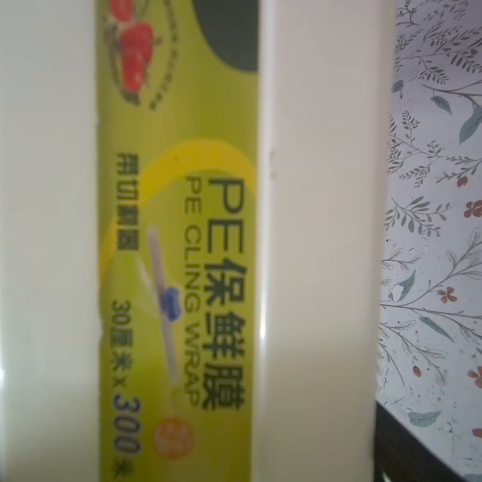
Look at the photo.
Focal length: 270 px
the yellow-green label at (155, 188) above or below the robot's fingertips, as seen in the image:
above
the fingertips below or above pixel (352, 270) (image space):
below
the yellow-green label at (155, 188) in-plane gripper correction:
1.1 cm left / 7.2 cm up
